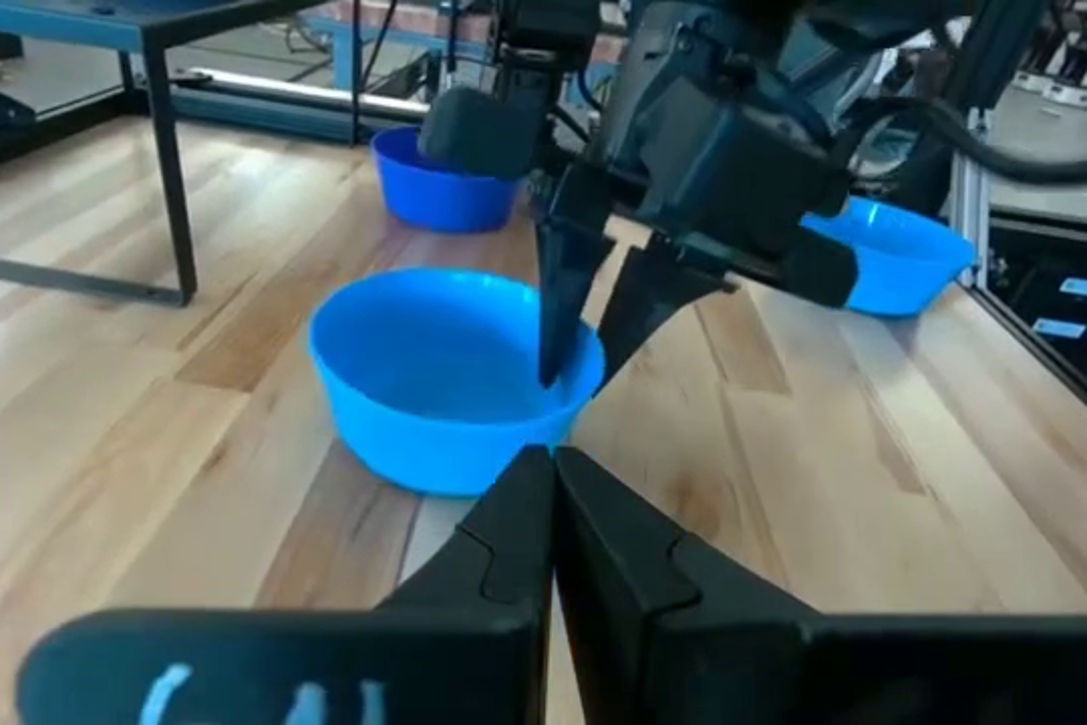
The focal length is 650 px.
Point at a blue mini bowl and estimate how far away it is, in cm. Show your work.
Location: (443, 200)
Opposite edges: (376, 156), (503, 224)
Apparent size = sqrt((503 - 376)**2 + (224 - 156)**2) = 144 px
True size ~ 10.0 cm
Depth = focal length * true size / apparent size = 650 * 10.0 / 144 = 45.1 cm
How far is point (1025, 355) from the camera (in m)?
0.421
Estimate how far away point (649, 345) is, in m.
0.370
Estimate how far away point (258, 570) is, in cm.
21.6
